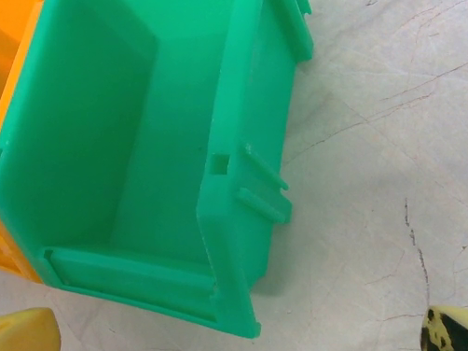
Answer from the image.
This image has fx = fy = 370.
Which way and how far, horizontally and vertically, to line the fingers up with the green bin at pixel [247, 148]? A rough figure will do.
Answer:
Just 3 millimeters to the right and 33 millimeters up.
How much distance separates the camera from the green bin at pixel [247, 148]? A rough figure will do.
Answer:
I'd estimate 115 millimeters.
